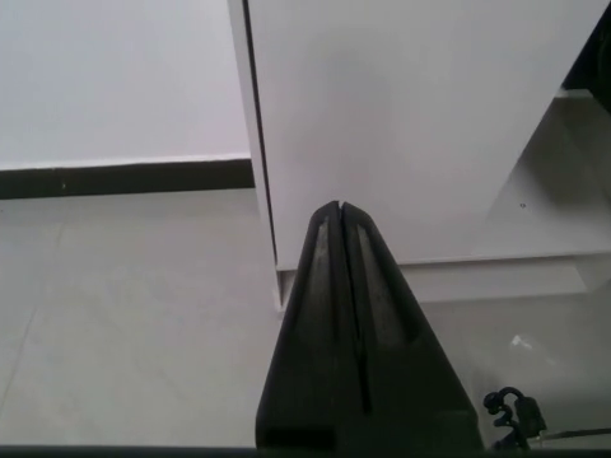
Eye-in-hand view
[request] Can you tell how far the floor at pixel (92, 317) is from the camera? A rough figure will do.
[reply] 692 mm.
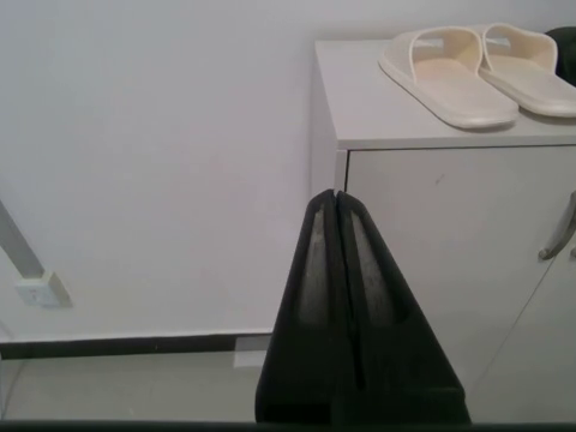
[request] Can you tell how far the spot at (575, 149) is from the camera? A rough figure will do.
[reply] 374 mm.
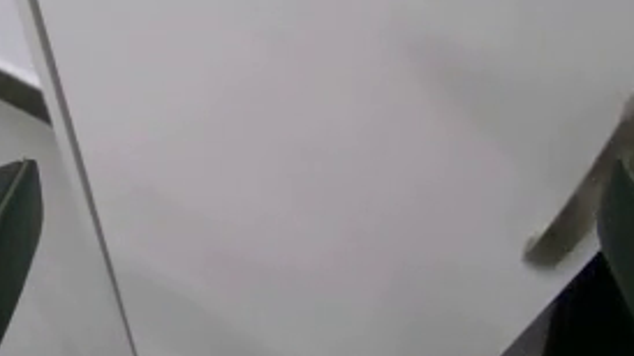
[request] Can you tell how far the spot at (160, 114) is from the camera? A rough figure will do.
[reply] 366 mm.
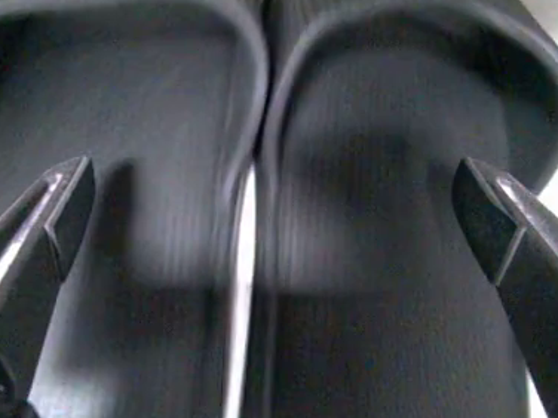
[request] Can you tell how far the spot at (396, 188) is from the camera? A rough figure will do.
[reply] 137 mm.
